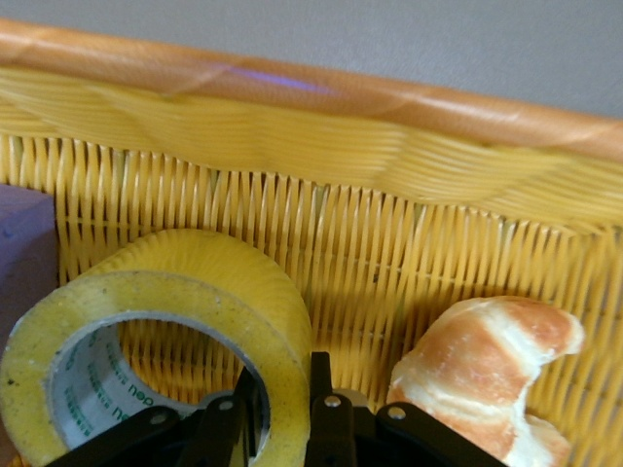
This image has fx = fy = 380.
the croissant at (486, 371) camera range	5.7 inches
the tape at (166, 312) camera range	4.5 inches
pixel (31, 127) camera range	5.7 inches
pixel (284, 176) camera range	6.4 inches
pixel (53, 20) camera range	5.9 inches
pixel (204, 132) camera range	4.7 inches
